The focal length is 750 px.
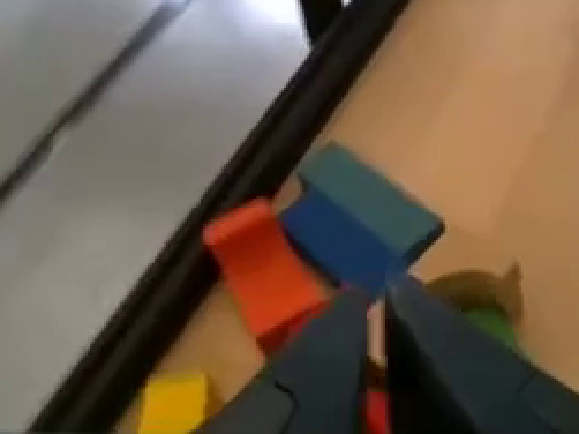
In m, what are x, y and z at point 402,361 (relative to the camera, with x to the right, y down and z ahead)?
(0.014, 0.018, 0.093)

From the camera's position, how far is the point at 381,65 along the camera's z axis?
1.289 feet

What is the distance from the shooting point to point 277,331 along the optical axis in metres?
0.28

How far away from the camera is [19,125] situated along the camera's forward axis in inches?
79.86

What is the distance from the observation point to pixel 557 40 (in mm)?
369

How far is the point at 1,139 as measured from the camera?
2.01 meters

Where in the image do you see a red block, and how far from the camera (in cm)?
(264,266), 30.9 cm

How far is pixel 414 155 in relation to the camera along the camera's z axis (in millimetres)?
347

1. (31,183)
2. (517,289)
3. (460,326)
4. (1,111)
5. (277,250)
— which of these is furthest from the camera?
(1,111)

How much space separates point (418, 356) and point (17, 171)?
6.434 feet

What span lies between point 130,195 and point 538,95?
4.822 ft

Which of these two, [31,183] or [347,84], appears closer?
[347,84]

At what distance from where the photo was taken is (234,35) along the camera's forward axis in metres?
2.03

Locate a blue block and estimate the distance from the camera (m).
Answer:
(361, 215), 0.316 m

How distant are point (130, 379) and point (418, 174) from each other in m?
0.15

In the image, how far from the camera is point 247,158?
348 mm

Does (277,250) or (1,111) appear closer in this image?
(277,250)

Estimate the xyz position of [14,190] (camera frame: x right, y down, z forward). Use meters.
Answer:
(-0.689, -0.067, 1.861)

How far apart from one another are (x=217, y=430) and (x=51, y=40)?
94.06 inches
